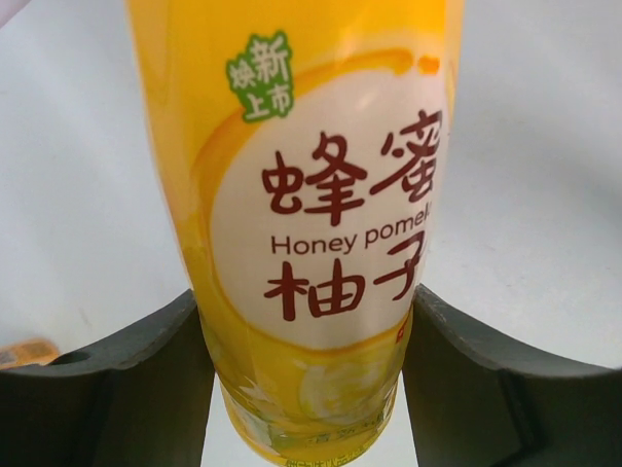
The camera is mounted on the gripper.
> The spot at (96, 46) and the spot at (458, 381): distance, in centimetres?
54.8 cm
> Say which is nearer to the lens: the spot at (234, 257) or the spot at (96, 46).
the spot at (234, 257)
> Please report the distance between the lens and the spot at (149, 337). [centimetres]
9.0 cm
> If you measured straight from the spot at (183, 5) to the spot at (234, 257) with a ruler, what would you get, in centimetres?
4.1 cm
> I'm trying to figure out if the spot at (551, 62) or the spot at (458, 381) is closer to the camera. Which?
the spot at (458, 381)
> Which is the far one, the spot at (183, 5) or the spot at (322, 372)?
the spot at (322, 372)
